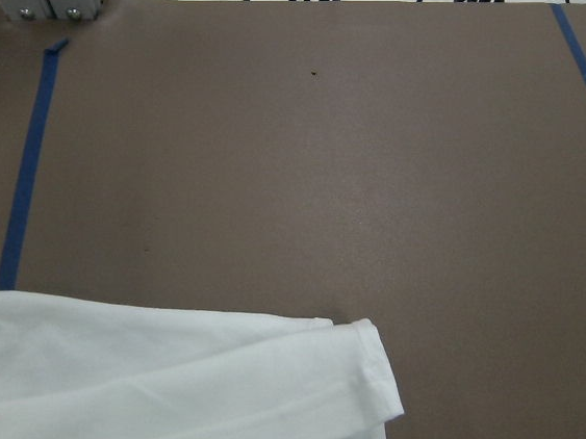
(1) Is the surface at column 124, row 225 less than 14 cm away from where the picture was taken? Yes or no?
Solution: no
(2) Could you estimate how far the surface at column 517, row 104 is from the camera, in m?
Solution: 0.353 m
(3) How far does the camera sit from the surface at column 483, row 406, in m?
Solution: 0.249 m
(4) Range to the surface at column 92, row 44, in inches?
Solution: 13.8 in
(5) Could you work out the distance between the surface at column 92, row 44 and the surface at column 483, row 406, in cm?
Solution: 34.7 cm
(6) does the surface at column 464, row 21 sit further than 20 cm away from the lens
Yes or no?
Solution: yes
